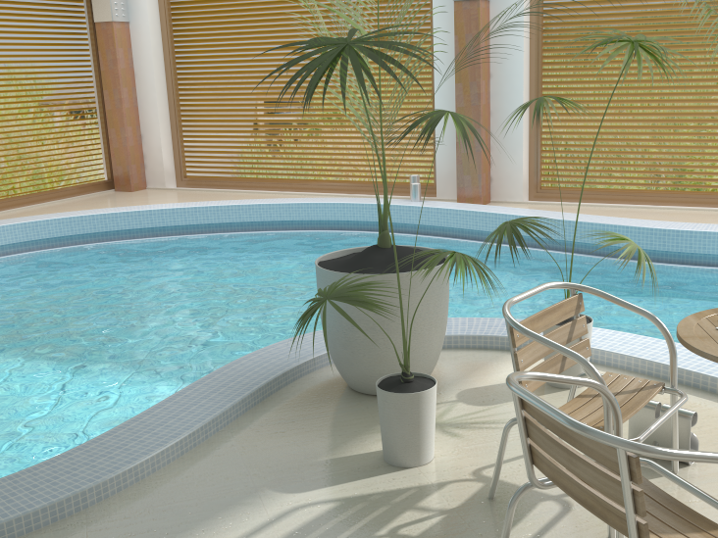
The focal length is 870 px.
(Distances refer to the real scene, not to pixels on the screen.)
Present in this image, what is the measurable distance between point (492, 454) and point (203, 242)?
21.6 feet

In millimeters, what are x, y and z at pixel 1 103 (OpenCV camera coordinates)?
(-4350, -2016, 10983)

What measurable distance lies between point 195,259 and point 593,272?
3.90 metres

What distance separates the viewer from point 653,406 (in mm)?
3405

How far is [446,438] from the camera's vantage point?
371 centimetres

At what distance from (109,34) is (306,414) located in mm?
8844

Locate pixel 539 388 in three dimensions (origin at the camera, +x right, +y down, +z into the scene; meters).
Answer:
(0.89, 0.59, 4.22)

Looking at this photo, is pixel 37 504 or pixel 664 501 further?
pixel 37 504

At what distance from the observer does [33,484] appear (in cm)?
332

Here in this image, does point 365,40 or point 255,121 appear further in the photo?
point 255,121

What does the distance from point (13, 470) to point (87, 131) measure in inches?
523

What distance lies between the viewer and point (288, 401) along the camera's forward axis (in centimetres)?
423

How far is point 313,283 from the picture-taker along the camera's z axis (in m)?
7.59

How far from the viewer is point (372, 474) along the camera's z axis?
342 cm

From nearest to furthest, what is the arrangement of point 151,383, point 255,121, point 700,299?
point 151,383
point 700,299
point 255,121

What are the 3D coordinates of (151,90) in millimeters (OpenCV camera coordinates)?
(-2736, -2358, 11804)

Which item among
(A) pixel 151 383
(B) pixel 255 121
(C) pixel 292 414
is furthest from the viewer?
(B) pixel 255 121

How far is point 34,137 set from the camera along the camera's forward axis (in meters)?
16.3

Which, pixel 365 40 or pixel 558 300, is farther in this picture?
pixel 558 300

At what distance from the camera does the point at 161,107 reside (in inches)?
468

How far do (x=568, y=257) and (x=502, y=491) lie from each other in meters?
5.25

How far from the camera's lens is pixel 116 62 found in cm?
1159

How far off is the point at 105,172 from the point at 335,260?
886 centimetres
